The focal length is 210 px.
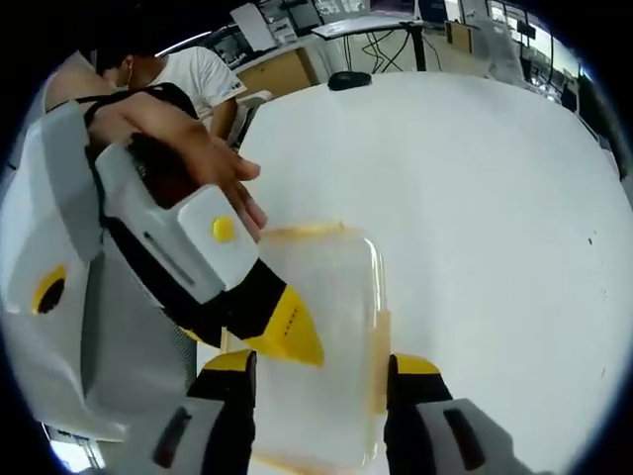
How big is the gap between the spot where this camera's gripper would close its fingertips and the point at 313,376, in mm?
82

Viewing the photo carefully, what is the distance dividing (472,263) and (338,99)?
15.33 inches

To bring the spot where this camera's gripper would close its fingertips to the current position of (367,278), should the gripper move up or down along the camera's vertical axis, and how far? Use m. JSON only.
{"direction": "up", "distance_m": 0.029}

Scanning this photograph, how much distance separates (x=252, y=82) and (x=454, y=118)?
1645 millimetres

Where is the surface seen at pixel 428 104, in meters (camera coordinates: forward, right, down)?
(0.269, 0.202, -0.266)

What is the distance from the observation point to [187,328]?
0.117 meters

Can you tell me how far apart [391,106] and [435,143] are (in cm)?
12.9

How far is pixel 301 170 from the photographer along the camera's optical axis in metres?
0.285

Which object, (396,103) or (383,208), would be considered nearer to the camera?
(383,208)

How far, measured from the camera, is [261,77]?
3.823 feet

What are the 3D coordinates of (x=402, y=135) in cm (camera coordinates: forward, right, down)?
(25.6, 12.5, -17.1)

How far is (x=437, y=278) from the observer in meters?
0.173

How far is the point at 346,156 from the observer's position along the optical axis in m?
0.268

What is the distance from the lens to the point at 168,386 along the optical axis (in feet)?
0.636

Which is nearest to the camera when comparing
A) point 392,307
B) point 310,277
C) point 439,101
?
point 392,307

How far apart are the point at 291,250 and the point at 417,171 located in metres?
0.183

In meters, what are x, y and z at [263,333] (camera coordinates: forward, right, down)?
(0.071, -0.020, 0.031)

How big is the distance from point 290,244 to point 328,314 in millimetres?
92

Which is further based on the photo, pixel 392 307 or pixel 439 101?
pixel 439 101

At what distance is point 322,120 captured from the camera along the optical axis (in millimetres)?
326

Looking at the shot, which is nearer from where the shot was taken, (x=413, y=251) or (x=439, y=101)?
(x=413, y=251)

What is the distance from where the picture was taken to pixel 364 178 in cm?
24.3

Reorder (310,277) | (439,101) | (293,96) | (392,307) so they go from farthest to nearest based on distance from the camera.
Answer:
1. (293,96)
2. (439,101)
3. (310,277)
4. (392,307)

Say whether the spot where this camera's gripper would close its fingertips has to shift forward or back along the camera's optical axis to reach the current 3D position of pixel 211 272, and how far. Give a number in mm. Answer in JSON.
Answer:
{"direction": "back", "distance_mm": 72}

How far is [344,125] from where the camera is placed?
300mm

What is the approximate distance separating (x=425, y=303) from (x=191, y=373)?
0.326m

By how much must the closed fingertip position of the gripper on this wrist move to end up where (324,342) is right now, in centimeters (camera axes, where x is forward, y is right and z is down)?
(5.7, -0.4, 3.2)
